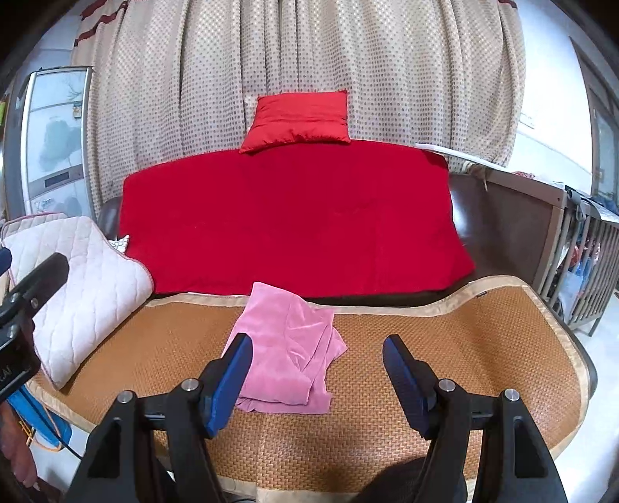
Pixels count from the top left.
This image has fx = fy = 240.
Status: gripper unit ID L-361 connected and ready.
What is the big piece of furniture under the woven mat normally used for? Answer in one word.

Sitting

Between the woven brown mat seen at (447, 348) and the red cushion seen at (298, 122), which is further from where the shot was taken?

The red cushion is further.

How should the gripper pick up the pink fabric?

Pinch a raised fold of the fabric and lift it gently.

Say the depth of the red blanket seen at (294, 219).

87.5 cm, roughly.

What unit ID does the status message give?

L-361

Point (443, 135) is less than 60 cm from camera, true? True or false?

false

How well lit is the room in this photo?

Brightly and fairly evenly lit

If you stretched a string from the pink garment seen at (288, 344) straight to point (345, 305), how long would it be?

About 30.9 cm, straight-line.

